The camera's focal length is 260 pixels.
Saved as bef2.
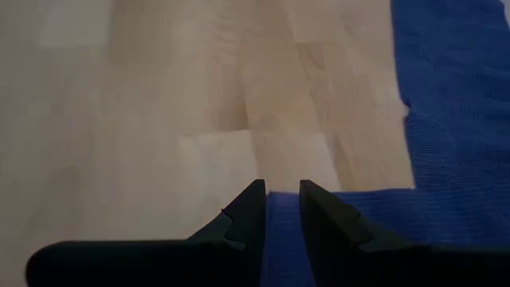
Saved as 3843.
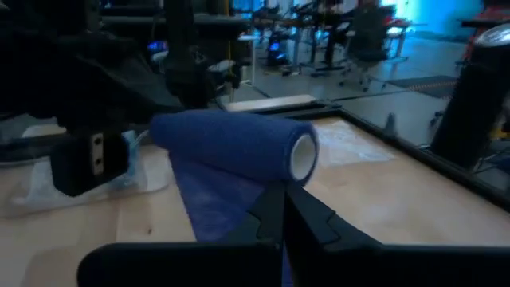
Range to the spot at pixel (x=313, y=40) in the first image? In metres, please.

Estimated at 0.189 m.

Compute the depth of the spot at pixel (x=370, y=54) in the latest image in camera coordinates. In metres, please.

It's about 3.579 m away.

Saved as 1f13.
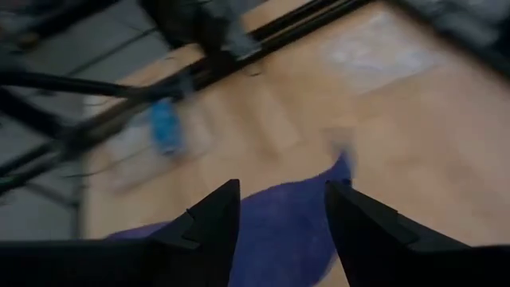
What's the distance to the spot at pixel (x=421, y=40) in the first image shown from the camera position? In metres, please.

0.198 m, roughly.

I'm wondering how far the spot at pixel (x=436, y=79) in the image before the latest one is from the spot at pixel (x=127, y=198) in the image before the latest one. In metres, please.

It comes to 5.040 m.

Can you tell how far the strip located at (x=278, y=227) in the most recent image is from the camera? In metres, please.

Its depth is about 0.357 m.

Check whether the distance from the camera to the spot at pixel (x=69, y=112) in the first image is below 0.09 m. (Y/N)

N

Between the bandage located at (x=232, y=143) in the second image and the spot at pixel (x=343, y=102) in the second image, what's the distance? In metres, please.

Roughly 3.334 m in a straight line.

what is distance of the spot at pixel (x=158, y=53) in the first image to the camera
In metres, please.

I'd say 0.172 m.

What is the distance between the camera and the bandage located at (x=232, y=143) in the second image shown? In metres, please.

Depth: 0.119 m.

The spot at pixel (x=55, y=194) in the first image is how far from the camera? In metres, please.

That's 0.125 m.

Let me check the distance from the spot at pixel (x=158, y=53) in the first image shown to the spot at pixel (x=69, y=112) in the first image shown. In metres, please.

My estimate is 0.065 m.

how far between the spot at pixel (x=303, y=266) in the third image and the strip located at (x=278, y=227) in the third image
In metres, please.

0.058 m or so.

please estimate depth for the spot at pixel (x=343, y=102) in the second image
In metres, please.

Roughly 3.227 m.

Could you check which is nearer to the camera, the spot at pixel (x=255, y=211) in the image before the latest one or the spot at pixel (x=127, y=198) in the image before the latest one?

The spot at pixel (x=255, y=211) in the image before the latest one is in front.

